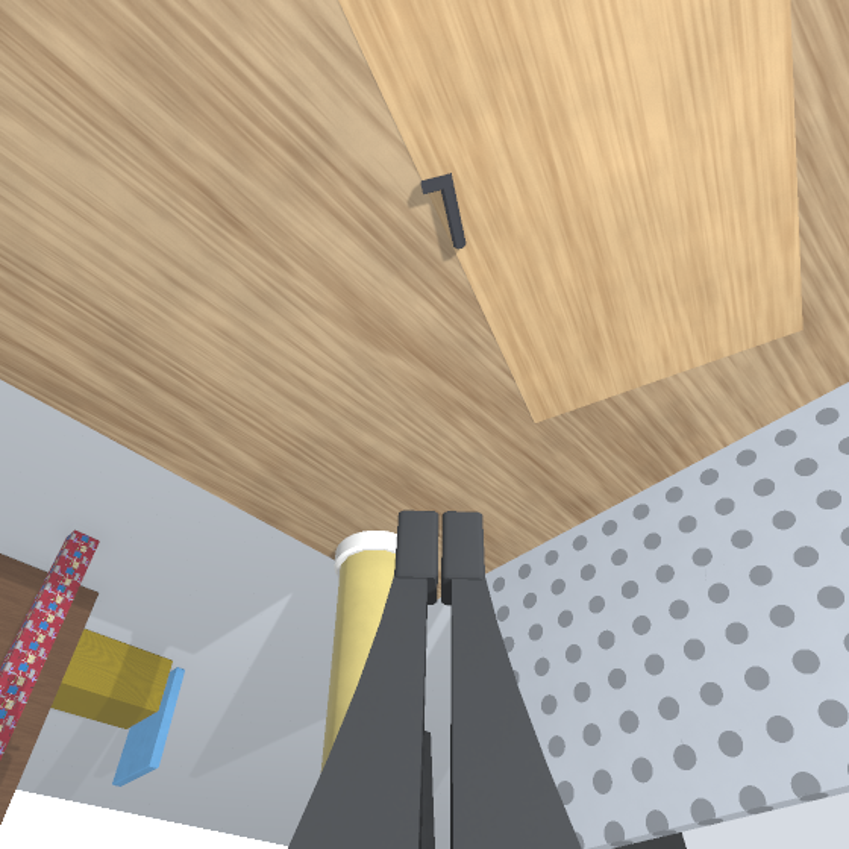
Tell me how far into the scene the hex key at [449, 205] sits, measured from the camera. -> ~39.3 centimetres.
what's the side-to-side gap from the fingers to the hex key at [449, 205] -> 0.4 centimetres right.
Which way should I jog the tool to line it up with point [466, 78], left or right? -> Right.
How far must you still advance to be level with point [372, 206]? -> ~29.9 centimetres.
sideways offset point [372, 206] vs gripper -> 4.8 centimetres left.
